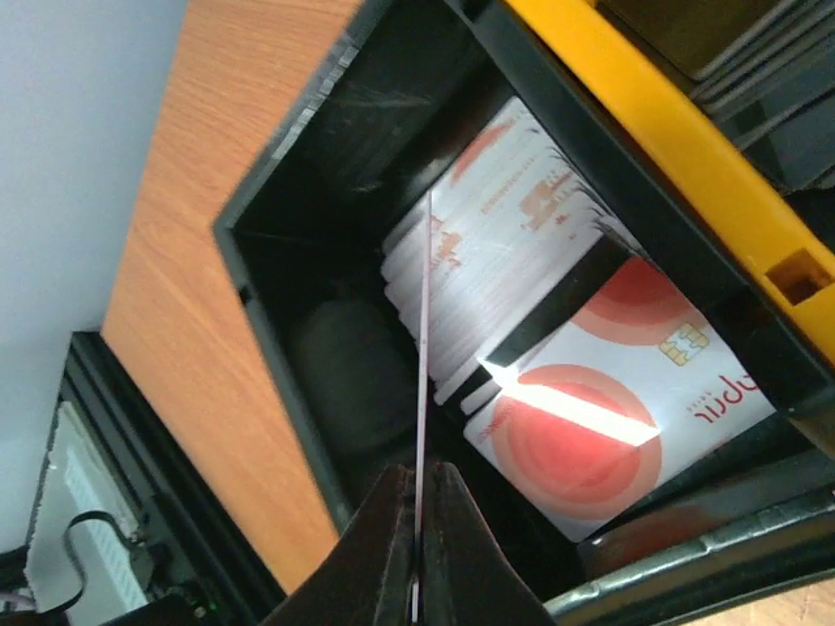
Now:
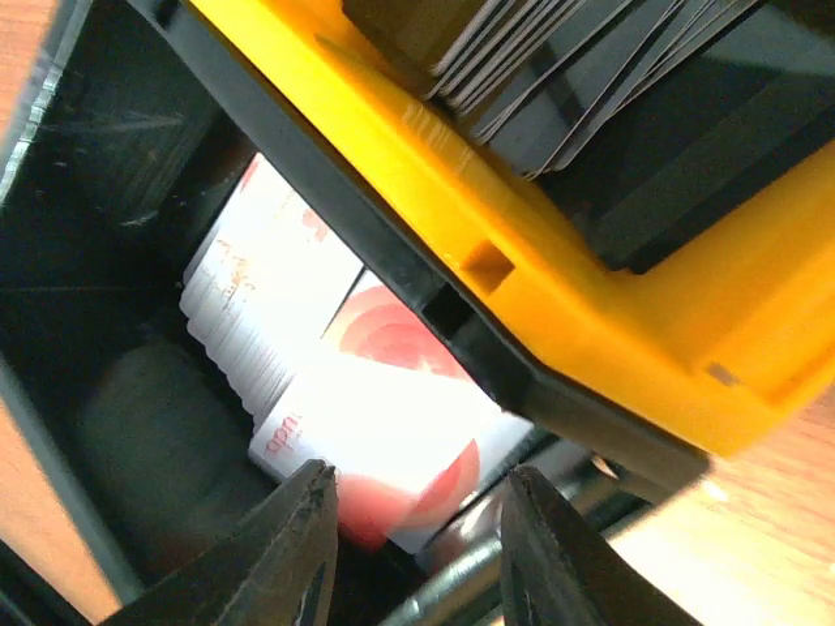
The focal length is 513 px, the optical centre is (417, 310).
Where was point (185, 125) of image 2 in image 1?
[429, 107]
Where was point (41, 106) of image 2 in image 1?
[333, 80]
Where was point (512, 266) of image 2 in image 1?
[829, 281]
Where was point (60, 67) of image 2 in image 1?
[357, 47]
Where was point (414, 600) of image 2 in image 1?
[595, 585]
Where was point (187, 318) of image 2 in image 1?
[386, 283]
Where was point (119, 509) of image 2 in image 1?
[334, 438]
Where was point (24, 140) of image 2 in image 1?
[311, 108]
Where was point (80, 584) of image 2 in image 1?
[237, 498]
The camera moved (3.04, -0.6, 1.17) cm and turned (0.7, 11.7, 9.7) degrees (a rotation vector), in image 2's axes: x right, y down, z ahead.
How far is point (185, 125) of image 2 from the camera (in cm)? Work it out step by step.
Match in image 1: (429, 107)
Lens distortion: small
Corrected for the turn = (429, 107) rotated by (-0.7, -11.7, -9.7) degrees = (289, 119)
Shift in x = 289 - 185 = 104 px
Pixels from centre = 289 - 417 = -128 px
Depth = (focal length · move right - pixels from centre · move ahead) / shift = (513 · 3.04 - (-128) · 1.17) / 104 = (1559.52 - (-149.76)) / 104 = 1709.28 / 104 = 16.4 cm
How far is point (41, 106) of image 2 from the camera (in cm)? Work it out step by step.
Match in image 1: (333, 80)
Lens distortion: small
Corrected for the turn = (333, 80) rotated by (-0.7, -11.7, -9.7) degrees = (181, 100)
Shift in x = 181 - 41 = 140 px
Pixels from centre = 181 - 417 = -236 px
Depth = (focal length · move right - pixels from centre · move ahead) / shift = (513 · 3.04 - (-236) · 1.17) / 140 = (1559.52 - (-276.12)) / 140 = 1835.64 / 140 = 13.1 cm
